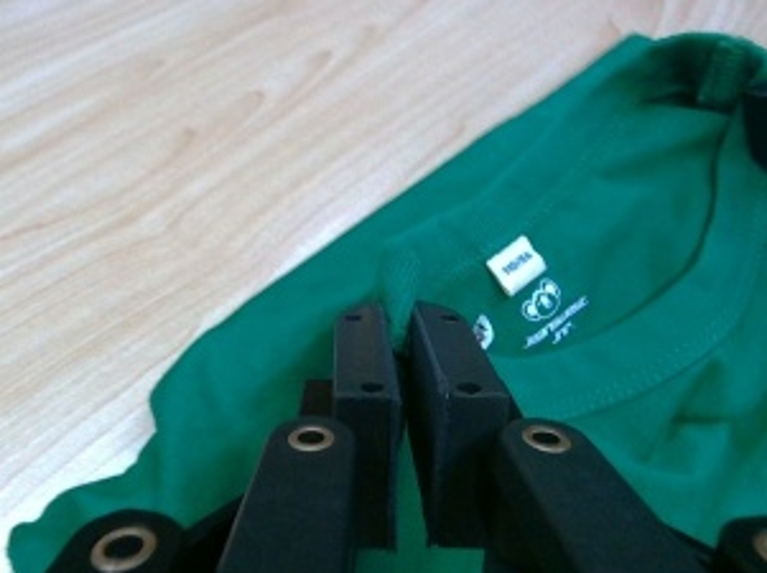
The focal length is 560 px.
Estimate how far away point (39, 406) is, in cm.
18.7
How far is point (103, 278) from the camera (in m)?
0.218
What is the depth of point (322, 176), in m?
0.247
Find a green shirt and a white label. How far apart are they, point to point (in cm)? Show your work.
Green shirt: at (615, 253), depth ≈ 16.0 cm
White label: at (516, 266), depth ≈ 14.8 cm
Offset across the image ≈ 3.3 cm
Depth offset = 16.0 - 14.8 = 1.2 cm
Straight-line distance = sqrt(offset across the image^2 + depth offset^2) = sqrt(3.3^2 + 1.2^2) = 3.5 cm
